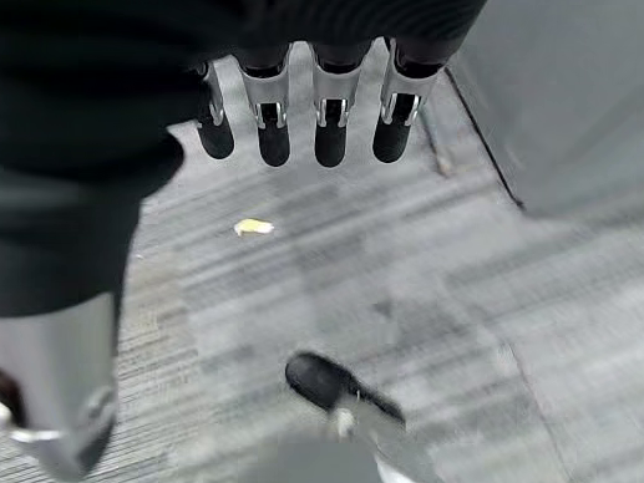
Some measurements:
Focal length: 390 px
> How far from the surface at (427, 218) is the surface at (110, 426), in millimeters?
590 millimeters
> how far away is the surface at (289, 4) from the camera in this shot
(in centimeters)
7.1 centimeters
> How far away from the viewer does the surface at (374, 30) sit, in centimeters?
8.6 centimeters
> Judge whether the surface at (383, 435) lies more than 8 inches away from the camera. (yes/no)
Yes
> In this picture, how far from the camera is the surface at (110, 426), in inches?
4.1 inches
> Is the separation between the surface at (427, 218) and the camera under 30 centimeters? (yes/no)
No
